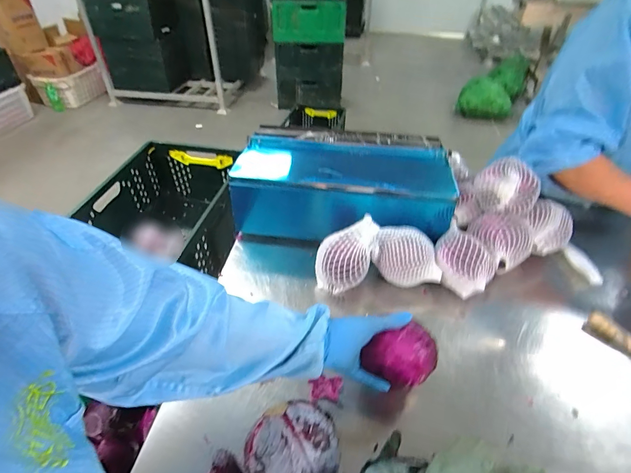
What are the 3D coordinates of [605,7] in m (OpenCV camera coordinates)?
(0.597, -0.473, 0.755)

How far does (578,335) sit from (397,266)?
0.382 meters

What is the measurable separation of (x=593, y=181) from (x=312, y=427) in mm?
781

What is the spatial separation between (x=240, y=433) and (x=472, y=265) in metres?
0.523

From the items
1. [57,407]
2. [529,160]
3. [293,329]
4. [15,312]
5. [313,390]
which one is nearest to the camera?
[15,312]

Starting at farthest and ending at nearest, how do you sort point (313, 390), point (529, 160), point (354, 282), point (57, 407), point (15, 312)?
1. point (529, 160)
2. point (354, 282)
3. point (313, 390)
4. point (57, 407)
5. point (15, 312)

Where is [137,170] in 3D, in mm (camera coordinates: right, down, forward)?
(-666, -248, 1322)

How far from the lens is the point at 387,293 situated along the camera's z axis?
2.578 ft

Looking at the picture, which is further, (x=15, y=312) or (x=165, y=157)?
(x=165, y=157)

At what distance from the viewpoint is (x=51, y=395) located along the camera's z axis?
0.252 m

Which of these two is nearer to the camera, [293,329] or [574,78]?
[293,329]

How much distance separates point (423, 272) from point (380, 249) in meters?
0.100

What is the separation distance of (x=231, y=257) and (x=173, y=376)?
45.7cm

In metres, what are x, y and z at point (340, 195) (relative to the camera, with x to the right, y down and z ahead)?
(0.054, -0.092, 0.793)

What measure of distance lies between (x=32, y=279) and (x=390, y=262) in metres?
0.615

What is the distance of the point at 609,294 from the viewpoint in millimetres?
780

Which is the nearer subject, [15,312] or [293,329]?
[15,312]

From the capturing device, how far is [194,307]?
399 millimetres

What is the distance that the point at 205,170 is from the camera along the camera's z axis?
1.388 m

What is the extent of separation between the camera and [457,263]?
2.395 ft

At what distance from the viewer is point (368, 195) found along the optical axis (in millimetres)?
780

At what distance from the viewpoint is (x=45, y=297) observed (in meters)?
0.229

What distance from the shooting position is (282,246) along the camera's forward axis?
0.874 metres
